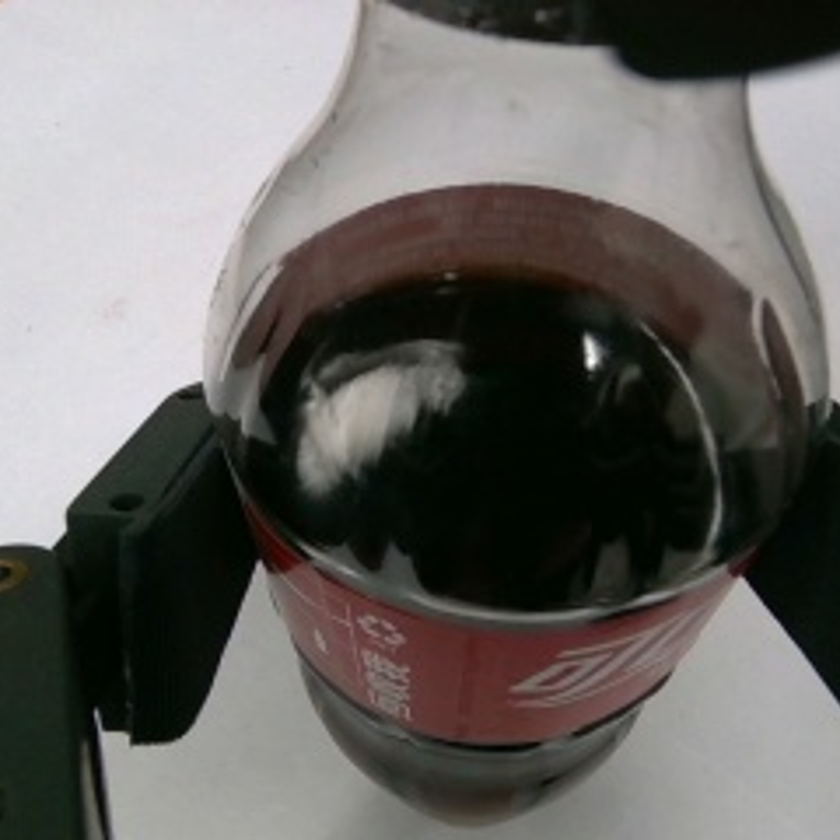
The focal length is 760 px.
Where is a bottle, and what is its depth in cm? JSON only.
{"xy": [516, 372], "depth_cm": 6.4}
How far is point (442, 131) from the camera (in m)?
0.061
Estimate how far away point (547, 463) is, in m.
0.064
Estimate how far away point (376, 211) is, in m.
0.066
